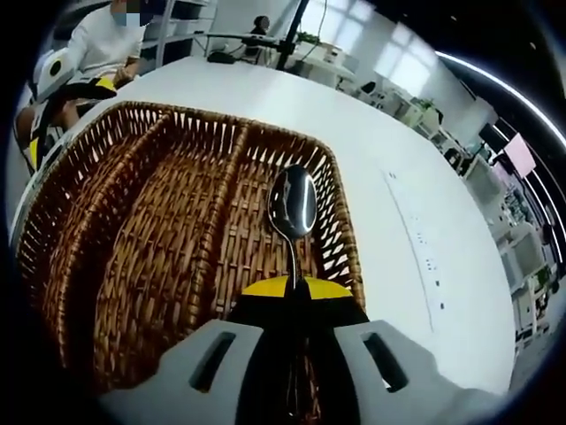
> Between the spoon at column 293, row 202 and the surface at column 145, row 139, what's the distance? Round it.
About 13 centimetres
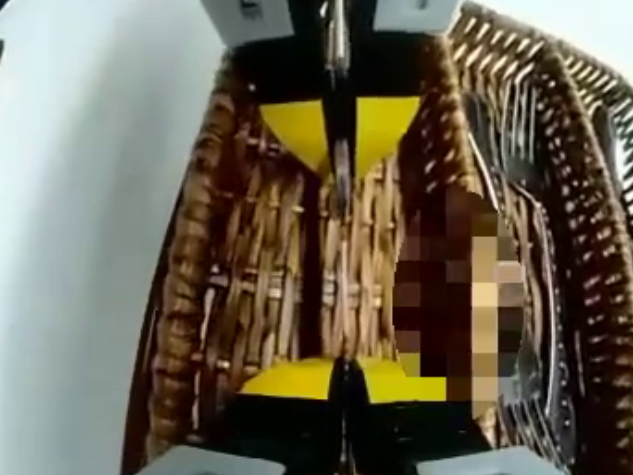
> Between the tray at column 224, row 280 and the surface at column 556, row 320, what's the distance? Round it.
About 16 centimetres
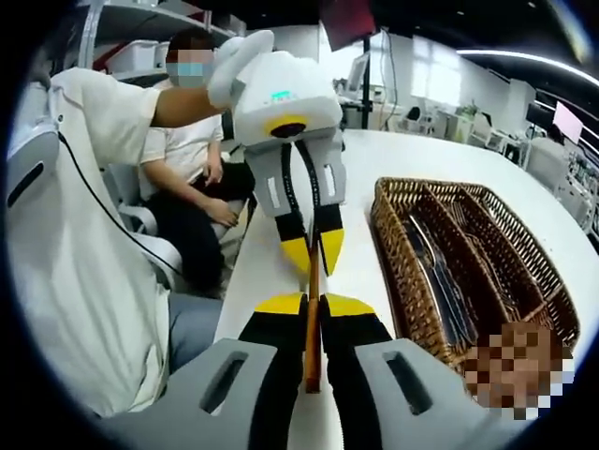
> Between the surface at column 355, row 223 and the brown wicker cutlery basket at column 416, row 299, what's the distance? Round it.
About 16 centimetres
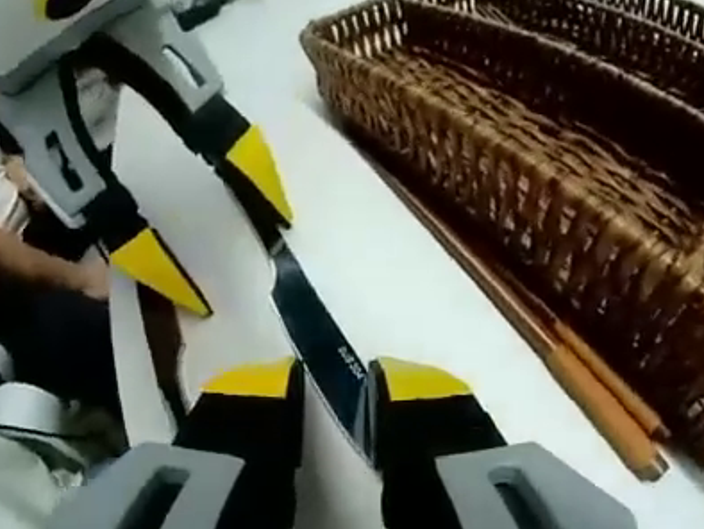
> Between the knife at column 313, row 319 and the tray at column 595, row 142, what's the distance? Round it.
About 17 centimetres
